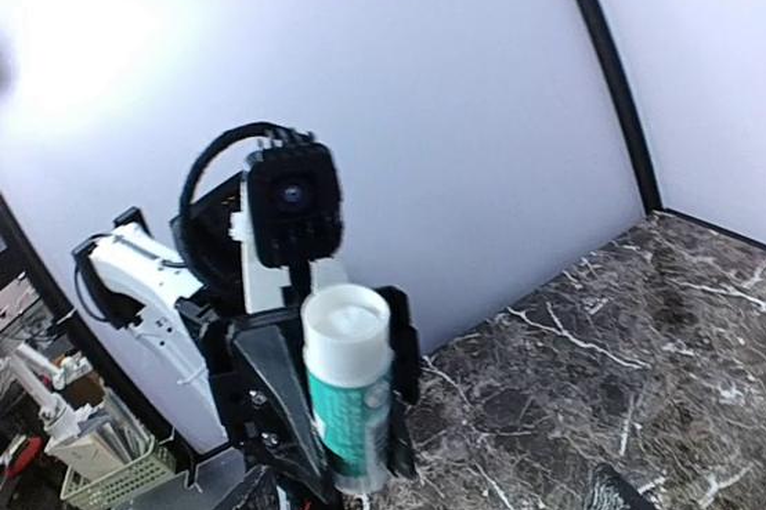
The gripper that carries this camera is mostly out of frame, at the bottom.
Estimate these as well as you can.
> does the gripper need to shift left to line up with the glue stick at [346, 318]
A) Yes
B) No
A
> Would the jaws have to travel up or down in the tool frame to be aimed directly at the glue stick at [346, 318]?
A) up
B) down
A
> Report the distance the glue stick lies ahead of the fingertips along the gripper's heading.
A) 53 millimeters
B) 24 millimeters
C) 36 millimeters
C
